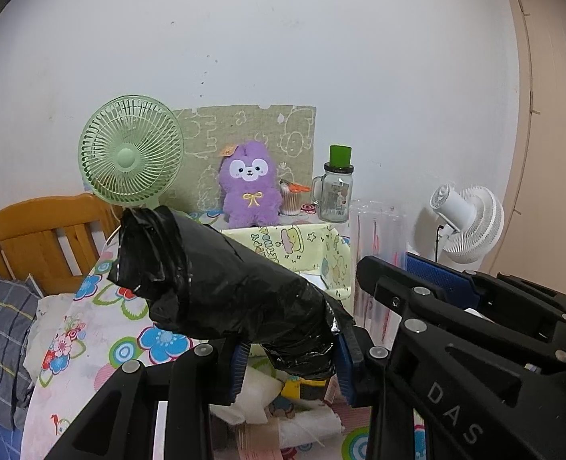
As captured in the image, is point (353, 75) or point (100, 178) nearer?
point (100, 178)

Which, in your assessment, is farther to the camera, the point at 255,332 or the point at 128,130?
the point at 128,130

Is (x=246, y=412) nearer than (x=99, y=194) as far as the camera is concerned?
Yes

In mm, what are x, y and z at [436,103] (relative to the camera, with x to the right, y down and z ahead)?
(528, -450, 652)

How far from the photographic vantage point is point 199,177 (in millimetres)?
629

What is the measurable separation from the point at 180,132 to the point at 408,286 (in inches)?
17.37

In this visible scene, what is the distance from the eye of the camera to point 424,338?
52 millimetres

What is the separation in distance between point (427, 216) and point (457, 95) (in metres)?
0.508

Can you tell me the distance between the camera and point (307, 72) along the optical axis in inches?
21.99

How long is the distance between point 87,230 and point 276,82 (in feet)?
2.273

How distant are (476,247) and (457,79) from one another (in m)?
0.620

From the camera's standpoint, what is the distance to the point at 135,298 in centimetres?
34.7

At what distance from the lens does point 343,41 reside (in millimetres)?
525

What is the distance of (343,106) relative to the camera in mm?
619

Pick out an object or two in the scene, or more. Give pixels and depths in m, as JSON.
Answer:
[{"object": "black plastic-bag roll", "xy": [222, 281], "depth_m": 0.062}]

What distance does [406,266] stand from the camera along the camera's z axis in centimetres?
12.6

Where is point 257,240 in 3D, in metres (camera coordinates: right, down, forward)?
(-0.038, 0.015, 0.359)

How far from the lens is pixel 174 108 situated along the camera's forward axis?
531 millimetres
